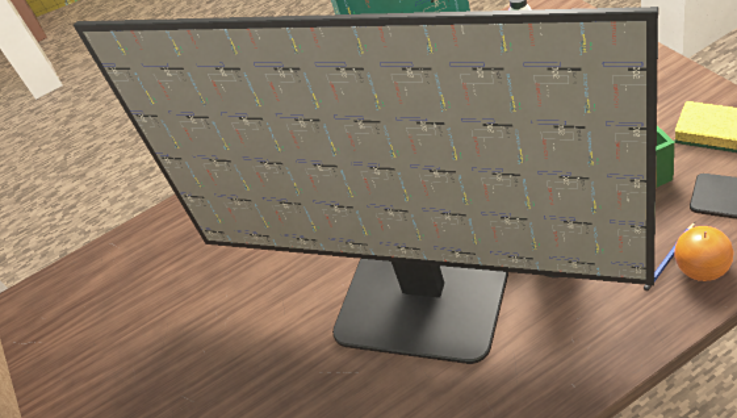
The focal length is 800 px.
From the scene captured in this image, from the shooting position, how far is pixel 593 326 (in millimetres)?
1006

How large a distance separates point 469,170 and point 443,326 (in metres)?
0.274

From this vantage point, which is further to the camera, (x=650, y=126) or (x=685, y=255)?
(x=685, y=255)

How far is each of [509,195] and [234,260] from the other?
20.73 inches

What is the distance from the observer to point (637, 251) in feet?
2.877

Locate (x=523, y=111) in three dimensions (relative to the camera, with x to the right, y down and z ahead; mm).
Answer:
(152, -96, 773)

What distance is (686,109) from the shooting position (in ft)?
3.884

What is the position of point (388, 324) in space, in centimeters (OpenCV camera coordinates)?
(2.7, 15.5, 107.6)

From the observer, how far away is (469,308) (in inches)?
41.74

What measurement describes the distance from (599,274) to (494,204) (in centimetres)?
15.7

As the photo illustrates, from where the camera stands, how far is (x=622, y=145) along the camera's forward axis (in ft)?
2.519

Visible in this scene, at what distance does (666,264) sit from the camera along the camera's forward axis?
1035 millimetres

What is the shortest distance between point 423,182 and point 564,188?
0.516 ft

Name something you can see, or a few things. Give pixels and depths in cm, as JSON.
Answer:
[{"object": "monitor", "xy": [407, 151], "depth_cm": 86.8}, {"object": "sponge", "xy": [717, 128], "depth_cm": 114.3}]

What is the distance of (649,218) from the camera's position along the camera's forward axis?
32.80 inches

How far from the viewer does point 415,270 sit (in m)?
1.052
